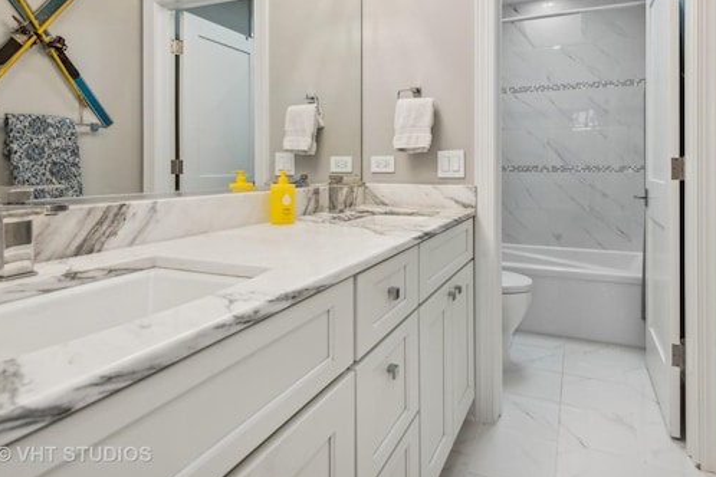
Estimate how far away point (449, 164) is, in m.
1.88
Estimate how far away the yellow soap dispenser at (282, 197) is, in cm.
146.5
